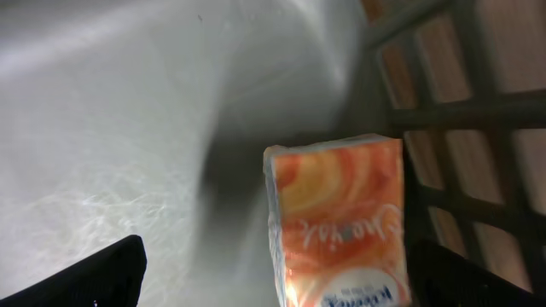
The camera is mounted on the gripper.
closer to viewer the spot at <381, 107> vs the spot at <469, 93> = spot at <469, 93>
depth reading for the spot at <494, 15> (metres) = 0.07
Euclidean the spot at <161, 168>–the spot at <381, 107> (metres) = 0.10
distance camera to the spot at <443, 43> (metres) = 0.09
